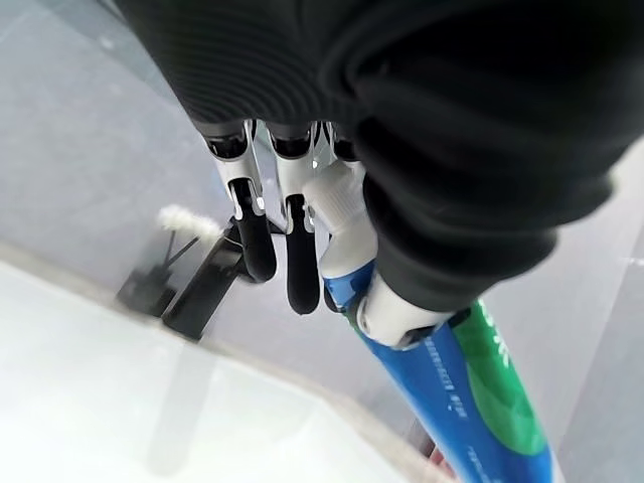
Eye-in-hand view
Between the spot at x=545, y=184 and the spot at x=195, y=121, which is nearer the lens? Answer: the spot at x=545, y=184
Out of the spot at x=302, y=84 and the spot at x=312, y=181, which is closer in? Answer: the spot at x=302, y=84
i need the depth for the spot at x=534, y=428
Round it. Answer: 0.13 meters
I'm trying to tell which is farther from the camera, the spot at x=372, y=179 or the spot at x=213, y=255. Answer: the spot at x=213, y=255
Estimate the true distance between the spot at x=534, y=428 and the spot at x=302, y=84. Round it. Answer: 0.16 meters
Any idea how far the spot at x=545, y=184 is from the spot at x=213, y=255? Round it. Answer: 0.40 meters
